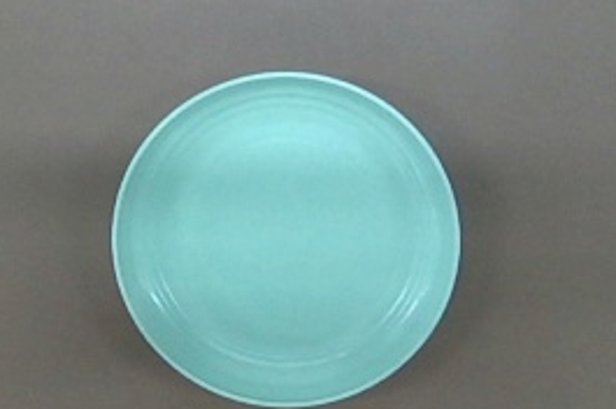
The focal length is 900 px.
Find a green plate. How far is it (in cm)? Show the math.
Location: (287, 224)
Edge pixels: (112, 239), (459, 239)
Apparent size = 459 - 112 = 347 px
Physical size ≈ 19.7 cm
Depth = focal length × physical size / apparent size = 900 × 19.7 / 347 = 51.1 cm
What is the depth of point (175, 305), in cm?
54.1
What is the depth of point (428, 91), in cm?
51.4
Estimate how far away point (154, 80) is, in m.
0.523
